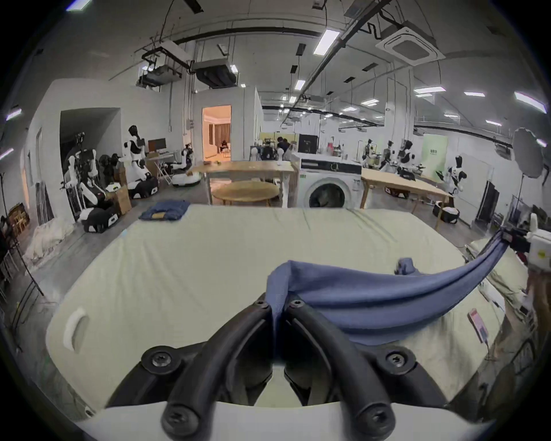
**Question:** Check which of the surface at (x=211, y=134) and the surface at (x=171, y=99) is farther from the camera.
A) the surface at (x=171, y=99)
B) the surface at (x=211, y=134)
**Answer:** B

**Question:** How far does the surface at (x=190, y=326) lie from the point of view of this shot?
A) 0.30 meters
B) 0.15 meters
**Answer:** A

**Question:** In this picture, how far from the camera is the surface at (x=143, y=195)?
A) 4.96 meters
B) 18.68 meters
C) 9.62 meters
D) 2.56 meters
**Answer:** D

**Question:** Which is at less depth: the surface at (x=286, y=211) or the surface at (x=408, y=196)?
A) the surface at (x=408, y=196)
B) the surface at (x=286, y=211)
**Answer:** B

